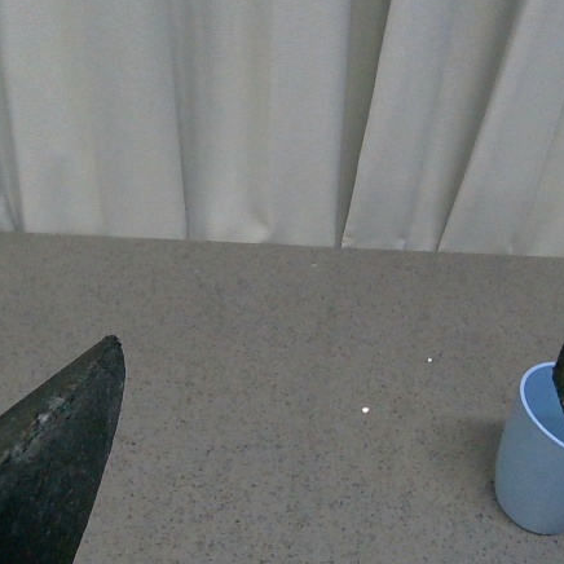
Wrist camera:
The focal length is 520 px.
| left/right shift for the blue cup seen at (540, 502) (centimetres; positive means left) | -15.6 |
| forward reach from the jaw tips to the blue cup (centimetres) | 13.3 |
